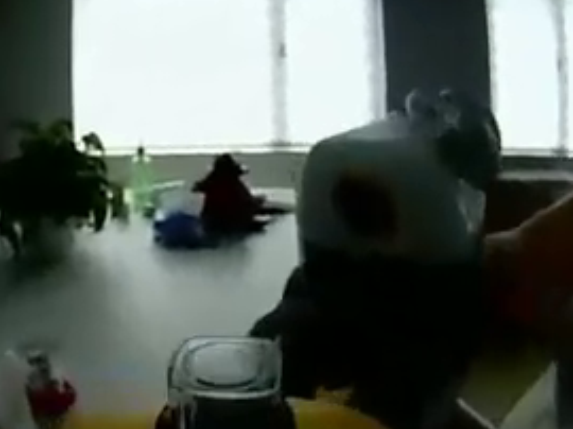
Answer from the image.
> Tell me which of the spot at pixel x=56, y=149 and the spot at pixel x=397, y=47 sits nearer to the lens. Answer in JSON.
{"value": "spot at pixel x=56, y=149"}
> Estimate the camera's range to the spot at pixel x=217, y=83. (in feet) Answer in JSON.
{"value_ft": 7.9}
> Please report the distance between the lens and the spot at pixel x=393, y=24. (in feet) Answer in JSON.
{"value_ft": 7.5}
